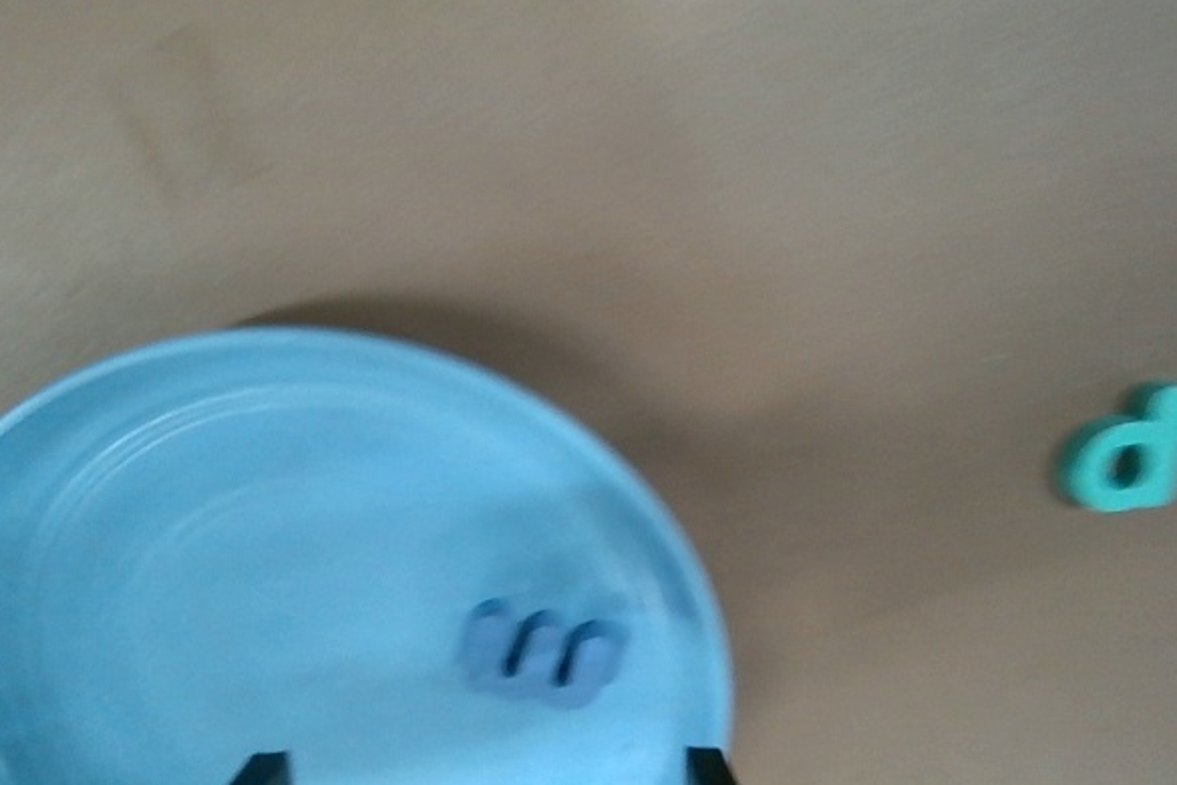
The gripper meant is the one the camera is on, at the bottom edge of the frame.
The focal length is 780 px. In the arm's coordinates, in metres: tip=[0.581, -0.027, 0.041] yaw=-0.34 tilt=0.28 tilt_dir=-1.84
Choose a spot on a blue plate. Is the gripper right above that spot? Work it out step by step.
Blue plate: pixel (190, 570)
Spot straight below the gripper: (495, 667)
Gap right in the picture: about -0.075 m
Gap up in the picture: about 0.027 m
Picture right, in the arm's axes = (cos(yaw), sin(yaw)) = (cos(-0.34), sin(-0.34)) = (0.943, -0.333)
Picture up, in the arm's axes = (-sin(yaw), cos(yaw)) = (0.333, 0.943)
Move = gap right * picture right + gap up * picture up = -0.075 * (0.943, -0.333) + 0.027 * (0.333, 0.943) = (-0.062, 0.050) m
Goal = tip + move = (0.581, -0.027) + (-0.062, 0.050) = (0.519, 0.023) m
Distance to move = sqrt((-0.062)^2 + 0.050^2) = 0.080 m
Lined up (within 0.02 m)? 0.080 >= 0.02, so no
